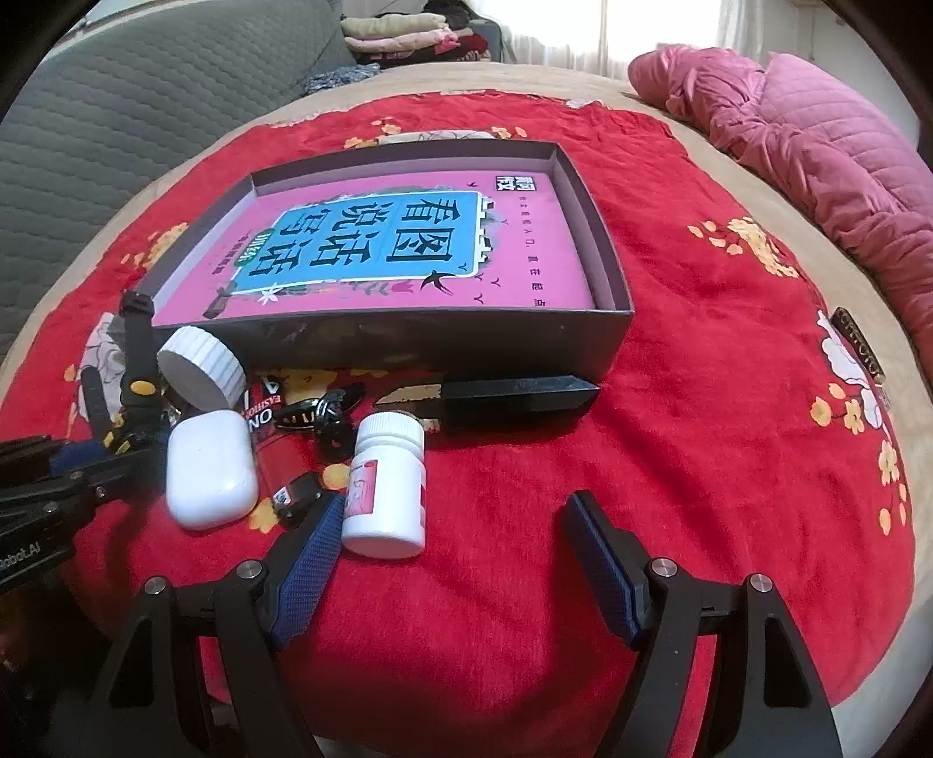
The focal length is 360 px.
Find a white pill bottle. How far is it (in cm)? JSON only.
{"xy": [383, 514], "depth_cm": 10.2}
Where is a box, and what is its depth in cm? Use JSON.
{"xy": [458, 256], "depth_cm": 19.3}
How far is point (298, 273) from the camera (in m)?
0.196
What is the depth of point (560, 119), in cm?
39.9
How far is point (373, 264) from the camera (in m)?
0.195
